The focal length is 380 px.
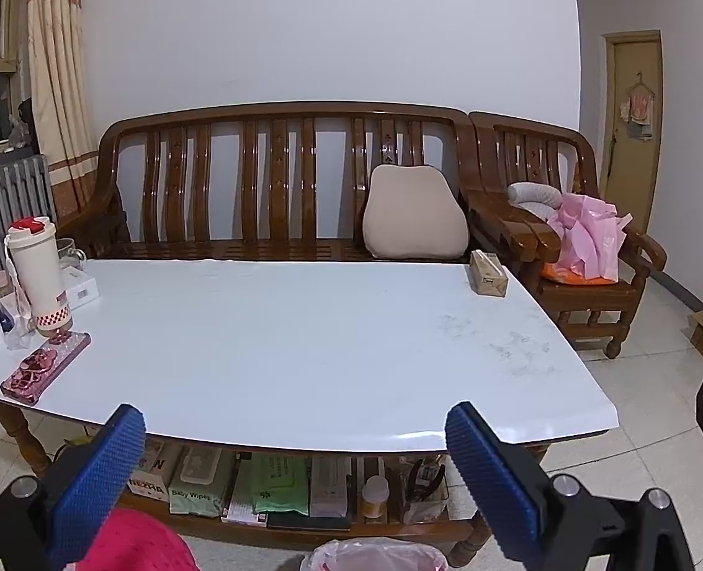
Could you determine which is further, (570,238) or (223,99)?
(223,99)

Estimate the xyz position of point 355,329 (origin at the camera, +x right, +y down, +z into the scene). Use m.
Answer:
(0.007, 0.065, 0.567)

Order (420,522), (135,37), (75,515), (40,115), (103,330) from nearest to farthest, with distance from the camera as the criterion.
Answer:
(75,515) < (103,330) < (420,522) < (40,115) < (135,37)

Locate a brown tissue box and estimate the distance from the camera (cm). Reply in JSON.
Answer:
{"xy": [488, 272], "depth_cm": 67.8}

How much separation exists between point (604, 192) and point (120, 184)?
3.80 metres

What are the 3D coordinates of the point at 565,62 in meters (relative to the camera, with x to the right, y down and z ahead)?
(1.113, -1.098, 1.440)

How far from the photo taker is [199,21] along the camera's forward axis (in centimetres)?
128.3

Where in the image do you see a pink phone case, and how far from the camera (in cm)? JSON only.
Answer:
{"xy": [46, 367], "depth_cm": 39.8}

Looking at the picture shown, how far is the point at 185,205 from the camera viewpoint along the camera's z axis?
1.55m

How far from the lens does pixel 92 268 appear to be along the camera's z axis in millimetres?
734

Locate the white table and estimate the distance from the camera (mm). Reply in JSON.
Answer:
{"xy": [298, 342], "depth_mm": 529}

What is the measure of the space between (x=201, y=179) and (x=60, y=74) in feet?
2.71

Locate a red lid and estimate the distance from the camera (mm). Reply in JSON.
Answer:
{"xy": [27, 224], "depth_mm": 411}

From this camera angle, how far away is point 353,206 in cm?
152.7

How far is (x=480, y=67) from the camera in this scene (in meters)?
1.46

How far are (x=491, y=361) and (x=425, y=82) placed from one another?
4.617 feet

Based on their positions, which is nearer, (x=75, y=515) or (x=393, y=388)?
(x=75, y=515)

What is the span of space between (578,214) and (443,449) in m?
1.20

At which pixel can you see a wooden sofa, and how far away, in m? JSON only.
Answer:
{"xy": [285, 180], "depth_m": 1.526}

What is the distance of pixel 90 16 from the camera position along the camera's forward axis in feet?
3.80

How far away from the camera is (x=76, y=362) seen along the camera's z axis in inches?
17.18

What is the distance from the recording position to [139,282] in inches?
26.45
